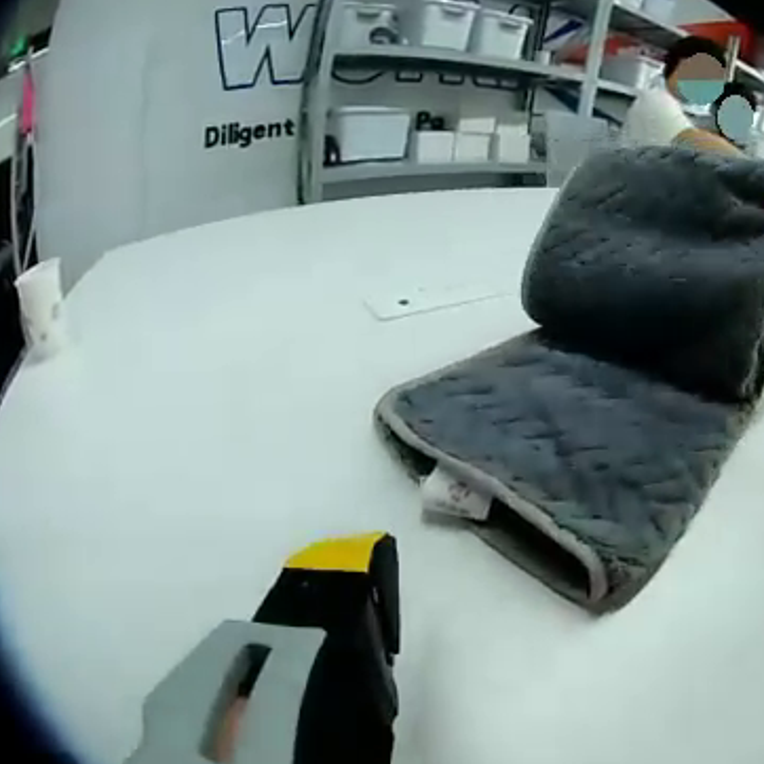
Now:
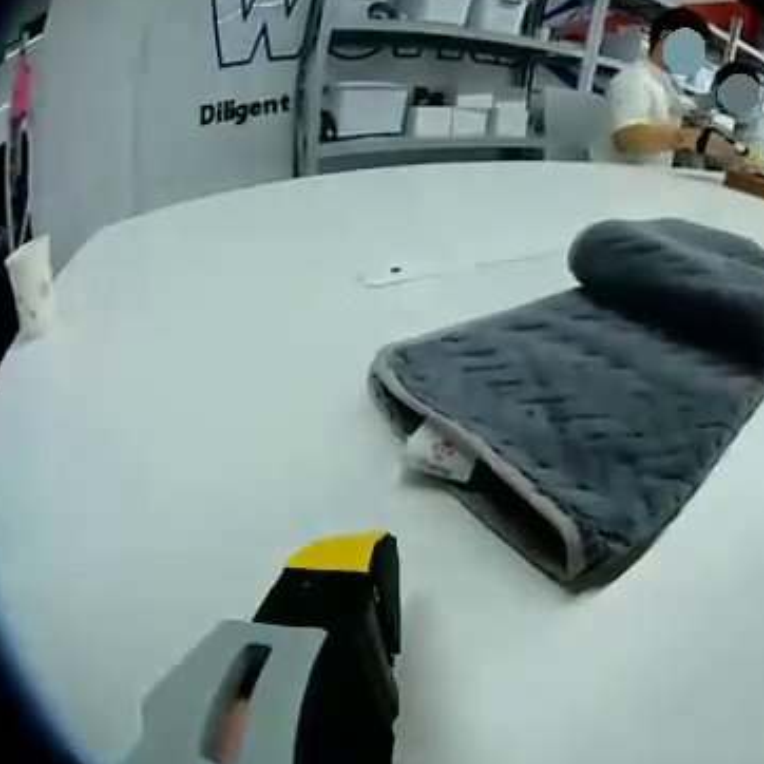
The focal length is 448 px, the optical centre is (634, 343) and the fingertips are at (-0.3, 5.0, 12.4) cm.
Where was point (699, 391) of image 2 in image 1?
[691, 416]
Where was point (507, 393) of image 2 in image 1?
[512, 430]
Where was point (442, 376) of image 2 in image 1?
[447, 417]
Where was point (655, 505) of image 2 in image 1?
[663, 528]
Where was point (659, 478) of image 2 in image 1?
[664, 502]
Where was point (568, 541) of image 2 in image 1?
[590, 568]
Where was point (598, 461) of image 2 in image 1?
[605, 490]
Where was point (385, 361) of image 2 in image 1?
[390, 406]
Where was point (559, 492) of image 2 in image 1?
[576, 524]
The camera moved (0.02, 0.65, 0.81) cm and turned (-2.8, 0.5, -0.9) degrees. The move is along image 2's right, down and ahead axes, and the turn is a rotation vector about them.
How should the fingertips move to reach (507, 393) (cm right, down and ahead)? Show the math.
In image 1: (512, 430)
Lens distortion: too large to triangulate
Estimated depth: about 21.7 cm
Right of the camera: about -6.4 cm
Down from the camera: about 2.5 cm
Offset = (right, down, depth) - fingertips = (-6.4, 2.5, 21.7) - (-0.3, 5.0, 12.4) = (-6.1, -2.5, 9.3) cm
Is that point where the fingertips would close? no
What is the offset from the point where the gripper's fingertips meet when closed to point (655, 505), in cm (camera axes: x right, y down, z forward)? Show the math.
In image 1: (663, 528)
Lens distortion: small
Corrected for the turn = (663, 528) rotated by (2.8, -0.5, 0.9) degrees = (656, 503)
Shift in y = 503 - 505 = -2 px, too small to triangulate
Estimated depth: about 17.3 cm
Right of the camera: about 0.8 cm
Down from the camera: about 6.6 cm
Offset = (right, down, depth) - fingertips = (0.8, 6.6, 17.3) - (-0.3, 5.0, 12.4) = (1.1, 1.6, 4.9) cm
Is that point where the fingertips would close? no
